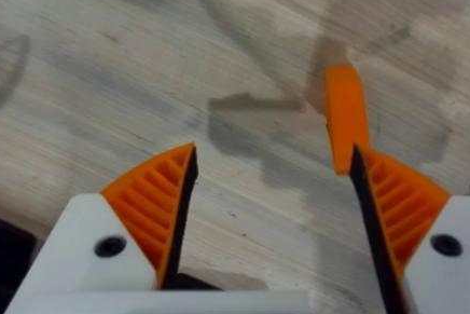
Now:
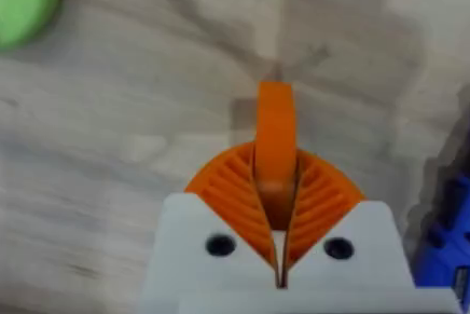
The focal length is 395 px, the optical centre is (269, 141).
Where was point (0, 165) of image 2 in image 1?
[88, 97]
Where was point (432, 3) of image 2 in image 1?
out of view
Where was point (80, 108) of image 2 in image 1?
[172, 53]
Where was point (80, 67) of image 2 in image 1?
[181, 14]
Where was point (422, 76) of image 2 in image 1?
out of view
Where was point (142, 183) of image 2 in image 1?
[213, 134]
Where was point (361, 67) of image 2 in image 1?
[438, 51]
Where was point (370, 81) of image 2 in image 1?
[444, 66]
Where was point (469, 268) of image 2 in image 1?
out of view
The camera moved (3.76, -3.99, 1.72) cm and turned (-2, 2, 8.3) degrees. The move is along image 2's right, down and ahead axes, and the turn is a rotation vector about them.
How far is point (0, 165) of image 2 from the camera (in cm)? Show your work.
Match in image 1: (88, 97)
Lens distortion: small
With the camera's turn undone = (88, 97) rotated by (2, -2, -8.3) degrees = (65, 110)
Disparity in x = 65 - 0 = 65 px
Pixels from centre = 65 - 269 = -204 px
Depth = (focal length * move right - pixels from centre * move ahead) / disparity = (395 * 3.76 - (-204) * 1.72) / 65 = (1485.2 - (-350.88)) / 65 = 1836.08 / 65 = 28.2 cm
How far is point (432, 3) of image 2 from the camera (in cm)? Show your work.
Match in image 1: out of view, so can't triangulate
Depth ≈ 24.8 cm
